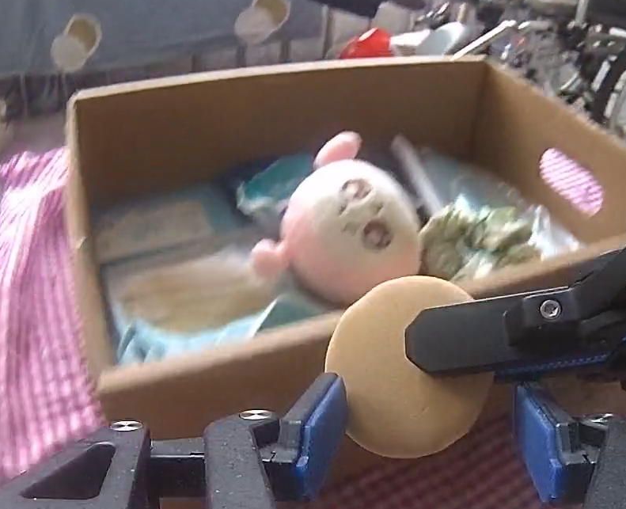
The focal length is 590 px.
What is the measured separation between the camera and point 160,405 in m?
0.208

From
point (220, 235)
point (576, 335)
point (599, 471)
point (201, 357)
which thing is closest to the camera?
point (599, 471)

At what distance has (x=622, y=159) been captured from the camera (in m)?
0.388

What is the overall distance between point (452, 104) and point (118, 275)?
1.063 ft

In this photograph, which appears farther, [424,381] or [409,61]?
[409,61]

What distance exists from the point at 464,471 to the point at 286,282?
6.35 inches

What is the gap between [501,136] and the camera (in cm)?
51.3

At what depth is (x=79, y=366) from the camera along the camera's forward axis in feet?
1.143

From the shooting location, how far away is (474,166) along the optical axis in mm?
519

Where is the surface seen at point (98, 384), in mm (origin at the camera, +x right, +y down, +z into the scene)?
(-76, 44, 196)

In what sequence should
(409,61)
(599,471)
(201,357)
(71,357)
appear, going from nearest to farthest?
(599,471), (201,357), (71,357), (409,61)

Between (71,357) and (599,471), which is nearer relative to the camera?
(599,471)

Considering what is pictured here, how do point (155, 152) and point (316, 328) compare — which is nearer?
point (316, 328)

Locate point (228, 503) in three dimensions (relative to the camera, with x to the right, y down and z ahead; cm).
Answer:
(-1.3, 3.4, 7.8)

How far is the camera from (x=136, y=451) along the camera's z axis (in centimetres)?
9.0

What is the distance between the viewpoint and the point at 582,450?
0.090m

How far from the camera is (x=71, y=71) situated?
163.0cm

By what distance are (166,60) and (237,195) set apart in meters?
1.423

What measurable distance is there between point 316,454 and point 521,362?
0.057 meters

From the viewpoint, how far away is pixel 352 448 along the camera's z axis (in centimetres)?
27.5

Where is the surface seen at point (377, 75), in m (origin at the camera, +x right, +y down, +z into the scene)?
(0.050, -0.148, 0.476)

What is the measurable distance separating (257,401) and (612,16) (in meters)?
1.302

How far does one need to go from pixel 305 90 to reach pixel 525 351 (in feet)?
1.199
